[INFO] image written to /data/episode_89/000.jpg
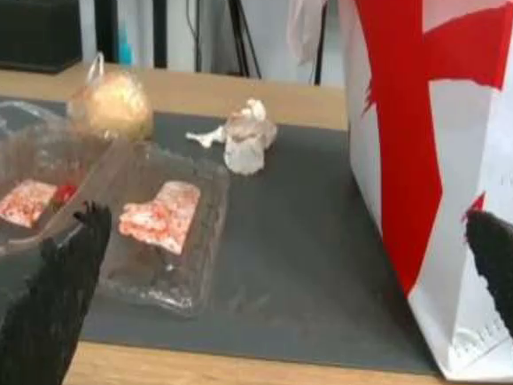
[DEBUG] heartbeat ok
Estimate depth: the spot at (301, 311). 31 cm.
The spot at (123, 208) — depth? 36 cm.
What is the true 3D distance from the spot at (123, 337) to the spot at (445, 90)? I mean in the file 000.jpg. 23 cm.
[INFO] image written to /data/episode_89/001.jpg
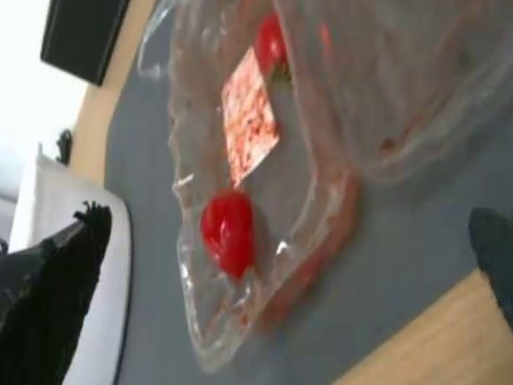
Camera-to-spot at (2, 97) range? 85 cm.
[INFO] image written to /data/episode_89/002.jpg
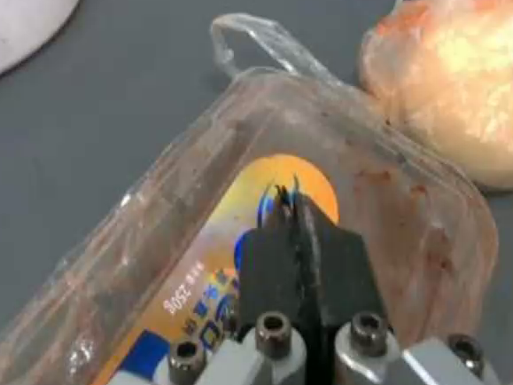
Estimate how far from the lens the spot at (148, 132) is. 22 cm.
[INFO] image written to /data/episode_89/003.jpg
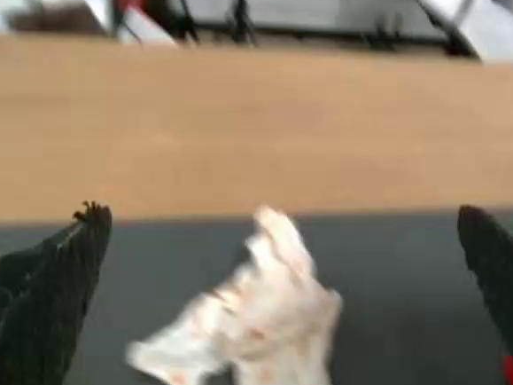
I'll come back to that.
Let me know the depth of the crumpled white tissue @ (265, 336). 22 cm.
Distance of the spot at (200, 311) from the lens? 23 cm.
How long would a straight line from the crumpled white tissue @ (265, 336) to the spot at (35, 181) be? 19 cm.
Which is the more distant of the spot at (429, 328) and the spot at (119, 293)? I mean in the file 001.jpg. The spot at (119, 293).
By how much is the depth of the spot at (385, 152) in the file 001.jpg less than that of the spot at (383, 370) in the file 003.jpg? 7 cm.
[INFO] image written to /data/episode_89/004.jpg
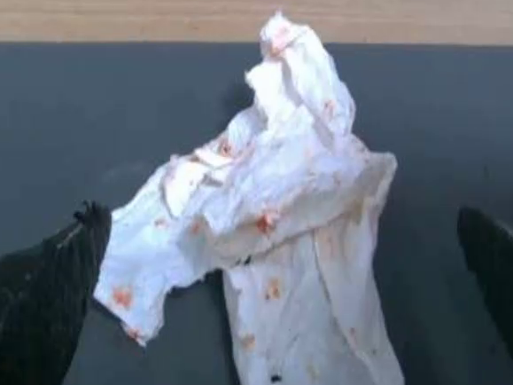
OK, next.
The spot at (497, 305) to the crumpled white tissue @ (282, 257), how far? 6 cm.
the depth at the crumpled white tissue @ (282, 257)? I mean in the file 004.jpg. 12 cm.
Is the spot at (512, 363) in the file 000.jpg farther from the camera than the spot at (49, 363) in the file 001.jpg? Yes.
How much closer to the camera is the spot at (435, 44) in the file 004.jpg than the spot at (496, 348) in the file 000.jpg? 4 cm.
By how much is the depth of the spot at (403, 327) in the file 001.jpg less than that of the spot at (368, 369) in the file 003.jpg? 8 cm.
